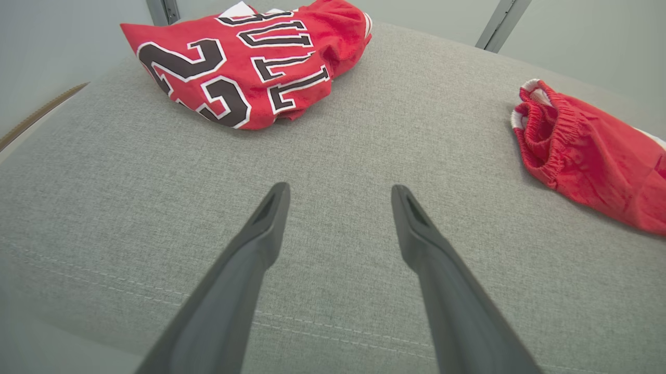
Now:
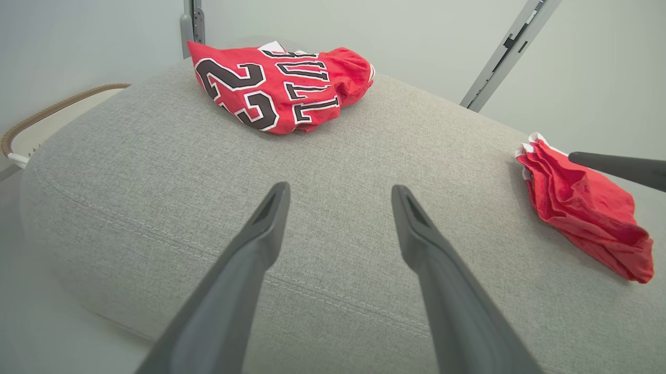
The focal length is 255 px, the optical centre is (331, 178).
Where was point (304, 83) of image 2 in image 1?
[278, 55]
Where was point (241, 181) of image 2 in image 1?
[216, 202]
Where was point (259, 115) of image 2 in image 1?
[225, 110]
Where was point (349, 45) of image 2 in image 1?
out of view
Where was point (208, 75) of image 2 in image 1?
[153, 65]
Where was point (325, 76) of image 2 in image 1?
[307, 39]
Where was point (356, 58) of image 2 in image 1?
[344, 8]
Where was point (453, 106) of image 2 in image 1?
[474, 51]
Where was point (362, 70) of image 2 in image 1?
[355, 23]
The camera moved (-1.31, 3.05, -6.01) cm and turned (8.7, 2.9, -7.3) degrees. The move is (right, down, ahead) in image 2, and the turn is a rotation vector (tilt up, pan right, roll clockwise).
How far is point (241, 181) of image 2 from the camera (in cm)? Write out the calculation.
In image 1: (216, 202)
Lens distortion: small
Without the rotation = (216, 202) rotated by (-8.7, -2.9, 7.3) degrees = (193, 226)
Disparity in x = 193 - 241 = -48 px
Pixels from centre = 193 - 331 = -138 px
Depth = (focal length * move right - pixels from centre * move ahead) / disparity = (255 * (-1.31) - (-138) * (-6.01)) / (-48) = (-334.05 - 829.38) / (-48) = -1163.43 / (-48) = 24.2 cm
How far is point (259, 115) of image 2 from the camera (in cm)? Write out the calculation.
In image 1: (225, 110)
Lens distortion: small
Without the rotation = (225, 110) rotated by (-8.7, -2.9, 7.3) degrees = (220, 136)
Disparity in x = 220 - 259 = -39 px
Pixels from centre = 220 - 331 = -111 px
Depth = (focal length * move right - pixels from centre * move ahead) / disparity = (255 * (-1.31) - (-111) * (-6.01)) / (-39) = (-334.05 - 667.11) / (-39) = -1001.16 / (-39) = 25.7 cm
